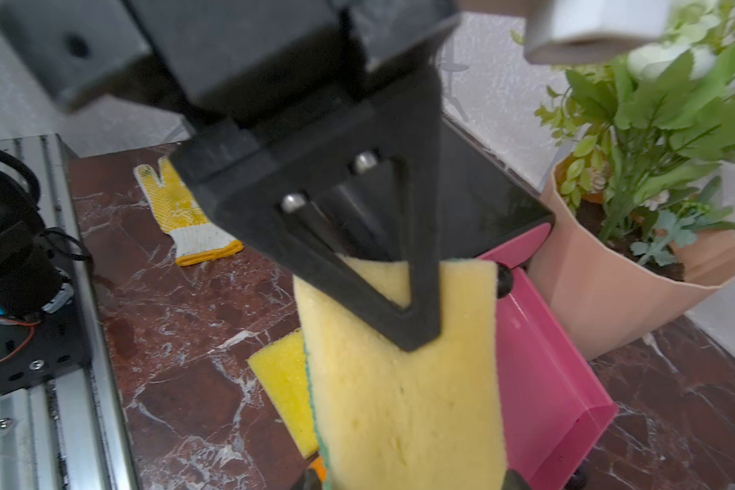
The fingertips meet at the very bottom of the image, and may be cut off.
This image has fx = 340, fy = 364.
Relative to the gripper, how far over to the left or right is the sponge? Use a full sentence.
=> The side offset from the fingertips to the sponge works out to 1 millimeter to the left.
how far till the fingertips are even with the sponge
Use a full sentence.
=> Along the tool axis, the sponge sits beyond the tool tip by 22 millimeters.
